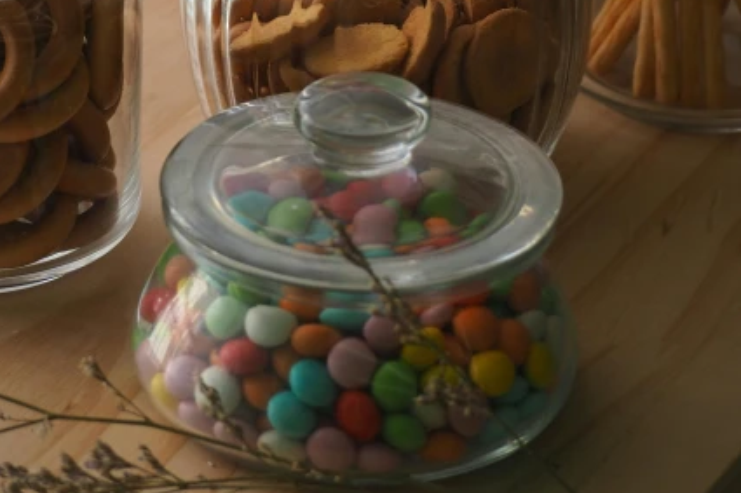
how far apart the pretzel ring seen at 107,37 and the candy pile seen at 349,345
(Unit: millimetres) Just the number. 137
What's the end-to-end length of the glass lid seen at 360,189, in millimetres? Just the number. 108
